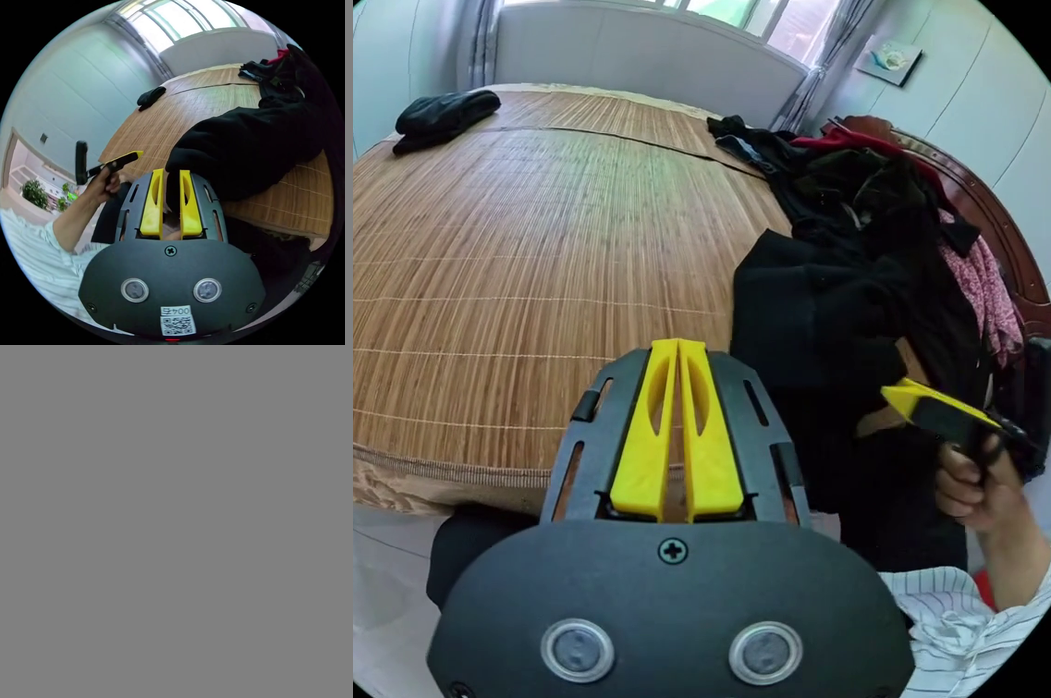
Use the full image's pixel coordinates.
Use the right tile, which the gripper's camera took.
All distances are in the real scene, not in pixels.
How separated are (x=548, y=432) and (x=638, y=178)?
1.772 ft

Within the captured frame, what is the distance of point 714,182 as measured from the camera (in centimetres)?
62.4

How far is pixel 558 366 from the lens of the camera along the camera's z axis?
9.60 inches

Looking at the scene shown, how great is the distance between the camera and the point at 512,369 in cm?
22.0

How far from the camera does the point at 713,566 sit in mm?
44

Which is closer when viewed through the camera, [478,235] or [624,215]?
[478,235]

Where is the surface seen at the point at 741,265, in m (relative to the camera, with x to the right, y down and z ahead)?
(0.072, -0.148, 0.447)

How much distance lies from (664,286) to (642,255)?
66 millimetres

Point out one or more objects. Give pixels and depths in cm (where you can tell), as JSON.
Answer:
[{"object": "striped sleeve", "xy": [964, 636]}, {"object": "bare mat", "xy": [456, 265], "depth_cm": 24.4}, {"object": "small folded black garment", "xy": [444, 115]}, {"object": "pink patterned garment", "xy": [987, 294]}]

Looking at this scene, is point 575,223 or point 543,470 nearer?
point 543,470

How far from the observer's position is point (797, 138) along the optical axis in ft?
2.642

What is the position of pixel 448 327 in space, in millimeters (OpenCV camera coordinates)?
(-287, -26, 207)

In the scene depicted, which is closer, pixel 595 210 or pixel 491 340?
pixel 491 340

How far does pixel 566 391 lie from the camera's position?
235 millimetres

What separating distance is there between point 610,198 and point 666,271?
20.8 centimetres

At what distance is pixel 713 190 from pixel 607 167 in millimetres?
265

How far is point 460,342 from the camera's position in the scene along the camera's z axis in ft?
0.679

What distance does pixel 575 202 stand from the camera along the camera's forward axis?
384 millimetres
